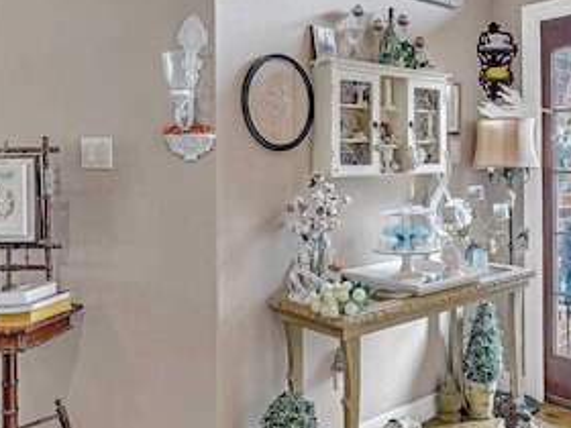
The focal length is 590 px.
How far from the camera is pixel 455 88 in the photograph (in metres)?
3.10

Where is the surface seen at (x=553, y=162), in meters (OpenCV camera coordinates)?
(1.47, -0.28, 3.07)

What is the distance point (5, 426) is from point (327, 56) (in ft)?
6.09

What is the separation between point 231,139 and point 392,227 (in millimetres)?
784

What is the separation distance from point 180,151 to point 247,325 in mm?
730

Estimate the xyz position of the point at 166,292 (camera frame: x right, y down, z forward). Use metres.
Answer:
(-0.44, 0.29, 2.35)

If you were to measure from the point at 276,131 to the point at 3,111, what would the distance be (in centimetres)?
107

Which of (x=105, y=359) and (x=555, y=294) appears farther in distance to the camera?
(x=555, y=294)

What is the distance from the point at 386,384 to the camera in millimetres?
2930

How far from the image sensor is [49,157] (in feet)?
7.49

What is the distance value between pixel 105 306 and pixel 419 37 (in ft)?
6.07

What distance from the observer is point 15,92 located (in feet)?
7.85

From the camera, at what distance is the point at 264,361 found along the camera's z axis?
2.47m

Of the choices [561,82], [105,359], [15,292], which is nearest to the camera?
[15,292]

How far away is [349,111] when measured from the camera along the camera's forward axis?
2573 millimetres

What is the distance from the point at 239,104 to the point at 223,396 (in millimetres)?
1119

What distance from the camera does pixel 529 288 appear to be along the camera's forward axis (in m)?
3.19

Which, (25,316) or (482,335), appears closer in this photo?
(25,316)

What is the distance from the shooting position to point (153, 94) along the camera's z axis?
7.46ft

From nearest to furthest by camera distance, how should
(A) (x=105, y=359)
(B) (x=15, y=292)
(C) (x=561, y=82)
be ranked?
1. (B) (x=15, y=292)
2. (A) (x=105, y=359)
3. (C) (x=561, y=82)

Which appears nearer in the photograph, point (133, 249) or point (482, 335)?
point (133, 249)

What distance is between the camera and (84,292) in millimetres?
2411

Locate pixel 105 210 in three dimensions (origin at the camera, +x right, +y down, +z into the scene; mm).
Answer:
(-680, -22, 2364)
